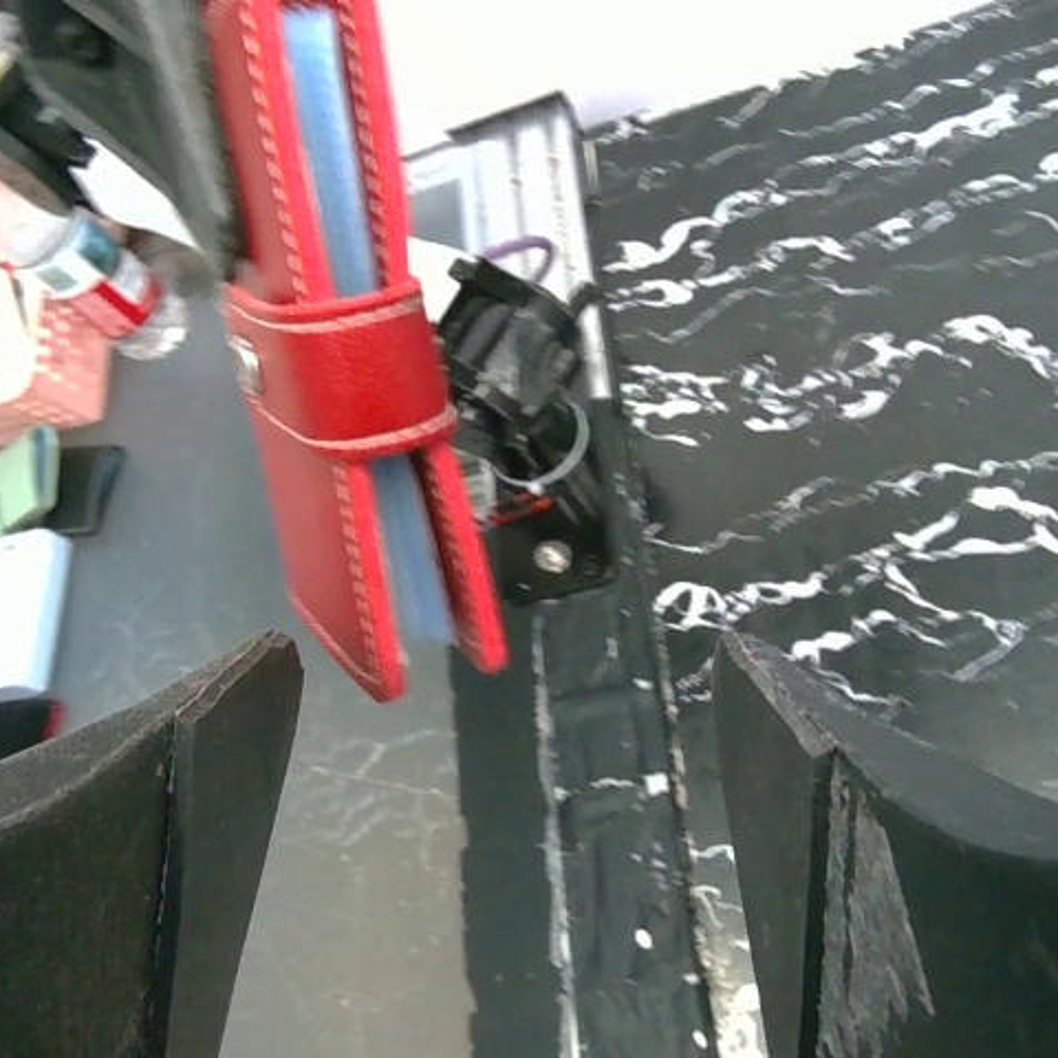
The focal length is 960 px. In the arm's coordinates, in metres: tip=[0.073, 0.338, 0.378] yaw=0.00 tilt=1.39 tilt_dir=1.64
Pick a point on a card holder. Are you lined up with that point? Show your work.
Card holder: at (331, 373)
Going straight down, the gripper lands at: (500, 651)
Gap right in the picture: about -0.006 m
Gap up in the picture: about 0.024 m
Picture right, in the arm's axes = (cos(yaw), sin(yaw)) = (cos(0.00), sin(0.00)) = (1.000, 0.000)
Picture up, in the arm's axes = (-sin(yaw), cos(yaw)) = (0.000, 1.000)
Move = gap right * picture right + gap up * picture up = -0.006 * (1.000, 0.000) + 0.024 * (0.000, 1.000) = (-0.006, 0.024) m
New position = tip + move = (0.073, 0.338) + (-0.006, 0.024) = (0.067, 0.362) m
Distance to move = sqrt((-0.006)^2 + 0.024^2) = 0.025 m
Lined up (within 0.02 m)? 0.025 >= 0.02, so no
